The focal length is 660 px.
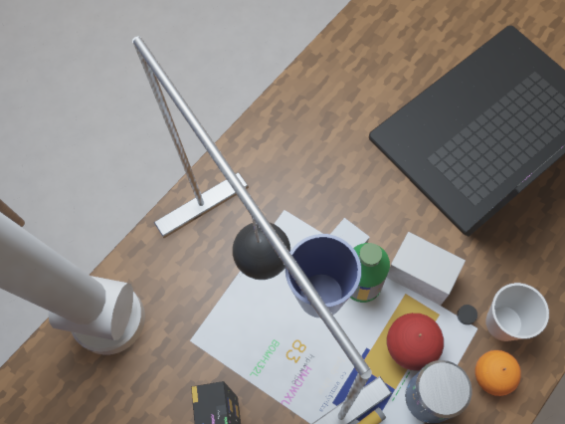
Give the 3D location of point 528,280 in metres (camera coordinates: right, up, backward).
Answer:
(0.384, -0.106, -1.017)

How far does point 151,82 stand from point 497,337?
62.0cm

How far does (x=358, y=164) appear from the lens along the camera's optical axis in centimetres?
110.1

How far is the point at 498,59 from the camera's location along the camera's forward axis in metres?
1.155

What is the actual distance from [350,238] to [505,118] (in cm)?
35.6

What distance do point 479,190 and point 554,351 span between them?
27.4 cm

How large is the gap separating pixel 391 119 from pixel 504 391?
473mm

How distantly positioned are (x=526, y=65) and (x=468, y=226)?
1.083 feet

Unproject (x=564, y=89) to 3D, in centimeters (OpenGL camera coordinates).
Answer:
(48.9, 21.3, -112.8)

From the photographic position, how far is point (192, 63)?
2.202 meters

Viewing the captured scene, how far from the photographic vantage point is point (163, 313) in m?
1.020

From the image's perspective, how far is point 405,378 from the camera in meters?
0.968

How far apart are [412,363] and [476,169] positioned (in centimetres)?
35.1

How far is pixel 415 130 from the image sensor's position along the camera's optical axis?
3.635ft

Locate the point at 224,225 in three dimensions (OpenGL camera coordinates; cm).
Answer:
(-9.4, -2.2, -107.0)

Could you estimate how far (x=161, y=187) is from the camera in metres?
2.037

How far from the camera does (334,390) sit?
3.170 feet

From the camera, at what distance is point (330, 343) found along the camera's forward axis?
39.05 inches
